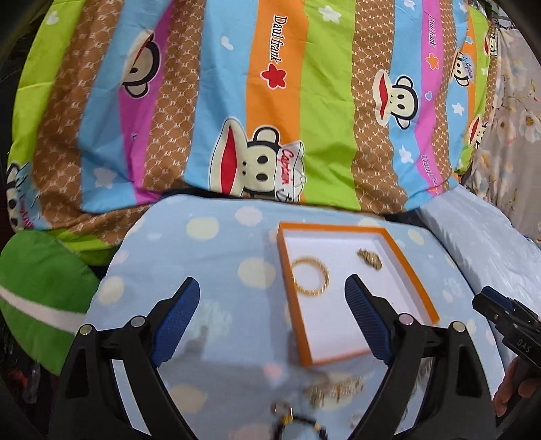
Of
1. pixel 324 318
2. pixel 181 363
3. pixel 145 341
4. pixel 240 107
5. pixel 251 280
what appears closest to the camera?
pixel 145 341

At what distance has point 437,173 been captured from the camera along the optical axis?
545mm

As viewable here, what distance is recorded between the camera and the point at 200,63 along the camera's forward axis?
0.35m

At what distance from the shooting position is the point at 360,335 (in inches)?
8.23

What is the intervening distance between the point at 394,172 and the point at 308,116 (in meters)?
0.29

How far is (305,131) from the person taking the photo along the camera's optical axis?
0.44m

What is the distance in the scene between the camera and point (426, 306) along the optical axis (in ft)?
0.74

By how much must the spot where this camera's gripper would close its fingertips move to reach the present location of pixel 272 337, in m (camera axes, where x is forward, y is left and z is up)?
(0.069, -0.003, -0.093)

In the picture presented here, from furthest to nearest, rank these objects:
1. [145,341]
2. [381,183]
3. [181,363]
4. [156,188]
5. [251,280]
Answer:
[381,183] > [156,188] > [251,280] > [181,363] > [145,341]

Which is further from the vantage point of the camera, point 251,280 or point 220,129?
point 220,129

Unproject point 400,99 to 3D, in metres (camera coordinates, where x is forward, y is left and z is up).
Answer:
(0.478, -0.409, 0.379)

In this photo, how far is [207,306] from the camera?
21.7 centimetres

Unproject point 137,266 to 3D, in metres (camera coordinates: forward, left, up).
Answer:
(0.235, 0.178, -0.063)

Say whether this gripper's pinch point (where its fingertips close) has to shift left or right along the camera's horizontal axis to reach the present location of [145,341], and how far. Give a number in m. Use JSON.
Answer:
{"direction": "left", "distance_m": 0.048}

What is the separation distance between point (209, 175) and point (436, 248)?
21.67 inches

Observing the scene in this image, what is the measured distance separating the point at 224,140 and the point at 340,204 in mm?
301

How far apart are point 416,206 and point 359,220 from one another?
0.23 meters

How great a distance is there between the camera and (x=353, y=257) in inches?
12.49

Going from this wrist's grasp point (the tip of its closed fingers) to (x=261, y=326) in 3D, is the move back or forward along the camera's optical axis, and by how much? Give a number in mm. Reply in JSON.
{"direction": "forward", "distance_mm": 80}

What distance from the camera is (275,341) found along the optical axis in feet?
0.65

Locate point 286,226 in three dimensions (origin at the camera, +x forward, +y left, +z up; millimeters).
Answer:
(321, -26, -10)

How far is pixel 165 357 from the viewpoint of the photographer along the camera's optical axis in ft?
0.21

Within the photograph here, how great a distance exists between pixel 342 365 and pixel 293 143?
425mm

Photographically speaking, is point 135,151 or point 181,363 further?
point 135,151

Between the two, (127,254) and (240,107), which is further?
(240,107)

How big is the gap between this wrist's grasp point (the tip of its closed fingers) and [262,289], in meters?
0.13

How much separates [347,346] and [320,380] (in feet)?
0.18
